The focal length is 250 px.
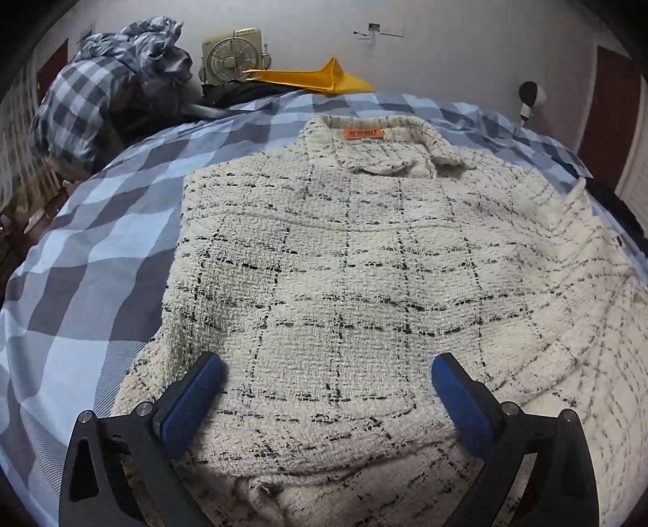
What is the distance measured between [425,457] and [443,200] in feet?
0.582

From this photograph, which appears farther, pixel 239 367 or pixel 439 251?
pixel 439 251

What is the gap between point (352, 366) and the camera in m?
0.101

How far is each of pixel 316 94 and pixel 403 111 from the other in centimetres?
20.6

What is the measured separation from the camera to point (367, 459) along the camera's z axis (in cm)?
7.2

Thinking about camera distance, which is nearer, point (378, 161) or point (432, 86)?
point (378, 161)

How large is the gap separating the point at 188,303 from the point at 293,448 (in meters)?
0.076

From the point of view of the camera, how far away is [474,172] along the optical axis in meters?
0.226

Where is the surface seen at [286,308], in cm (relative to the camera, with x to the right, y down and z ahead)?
(-1.9, 1.3, 11.4)

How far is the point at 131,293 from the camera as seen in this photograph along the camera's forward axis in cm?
12.9

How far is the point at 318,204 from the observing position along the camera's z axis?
16.3cm

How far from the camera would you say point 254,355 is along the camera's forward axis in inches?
4.01

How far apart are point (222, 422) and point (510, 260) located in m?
0.182

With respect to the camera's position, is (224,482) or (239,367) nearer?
(224,482)

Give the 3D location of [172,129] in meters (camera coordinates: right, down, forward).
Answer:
(-0.372, -0.360, 0.426)

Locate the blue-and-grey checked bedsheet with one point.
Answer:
(81, 264)

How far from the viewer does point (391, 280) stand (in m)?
0.126

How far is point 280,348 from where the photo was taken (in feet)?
0.339
